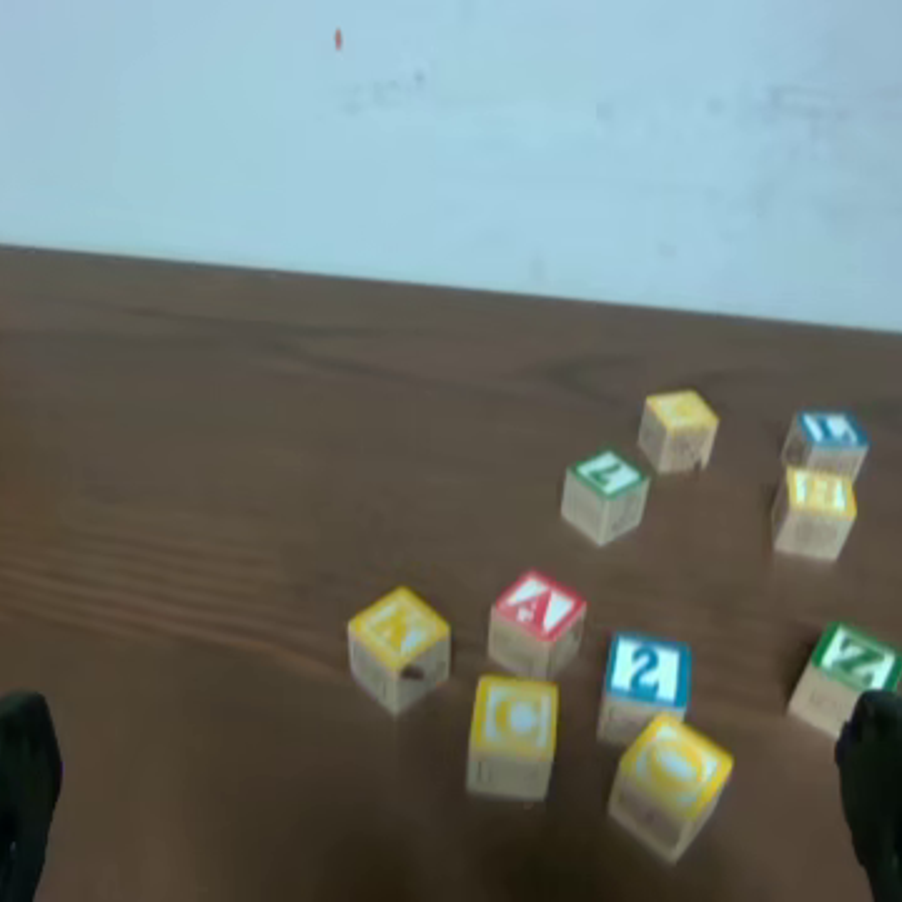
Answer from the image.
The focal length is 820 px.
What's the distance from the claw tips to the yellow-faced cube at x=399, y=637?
9 inches
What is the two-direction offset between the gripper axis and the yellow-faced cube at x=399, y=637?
left 1 inch and down 5 inches
